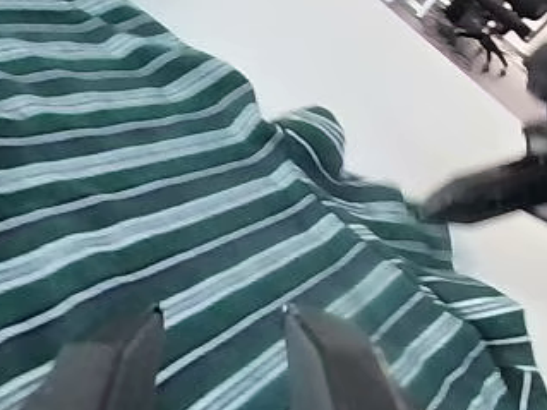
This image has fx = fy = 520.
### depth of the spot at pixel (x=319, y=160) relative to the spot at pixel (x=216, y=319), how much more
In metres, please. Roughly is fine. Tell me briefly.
The spot at pixel (x=319, y=160) is farther by 0.12 meters.

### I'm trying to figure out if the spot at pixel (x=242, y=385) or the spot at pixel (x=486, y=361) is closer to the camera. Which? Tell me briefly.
Closer: the spot at pixel (x=242, y=385)

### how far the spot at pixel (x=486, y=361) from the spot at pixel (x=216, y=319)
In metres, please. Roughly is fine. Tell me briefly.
They're about 0.15 meters apart.

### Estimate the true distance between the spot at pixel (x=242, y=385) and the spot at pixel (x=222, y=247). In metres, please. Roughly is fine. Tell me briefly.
The distance is about 0.06 meters.

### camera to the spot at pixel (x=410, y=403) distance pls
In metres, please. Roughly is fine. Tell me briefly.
About 0.07 meters from the camera.

